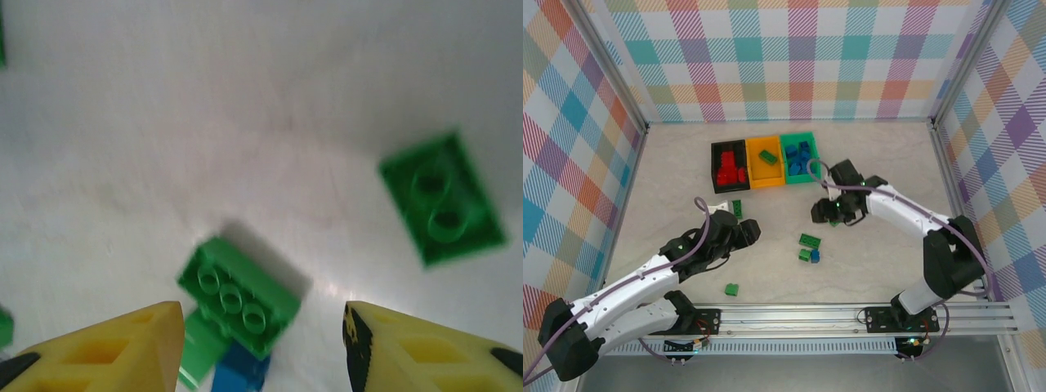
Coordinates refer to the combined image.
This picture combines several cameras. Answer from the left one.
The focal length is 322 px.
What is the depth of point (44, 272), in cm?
27.0
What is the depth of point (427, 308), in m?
0.155
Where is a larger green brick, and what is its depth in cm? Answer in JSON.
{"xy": [241, 296], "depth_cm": 17.0}
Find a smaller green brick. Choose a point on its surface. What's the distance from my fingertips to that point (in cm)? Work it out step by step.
Where the fingertips would meet: at (262, 317), depth ≈ 9.3 cm
Smaller green brick: at (441, 198), depth ≈ 12.5 cm
Ahead = object depth - fingertip depth = 12.5 - 9.3 = 3.2 cm
Right of the fingertips ≈ 7.0 cm
Down from the fingertips ≈ -3.4 cm
Straight-line distance = √(ahead² + right² + down²) = √(3.2² + 7.0² + (-3.4)²) = 8.4 cm
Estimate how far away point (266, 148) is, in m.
0.172
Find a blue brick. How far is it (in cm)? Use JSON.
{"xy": [241, 375], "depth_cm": 17.3}
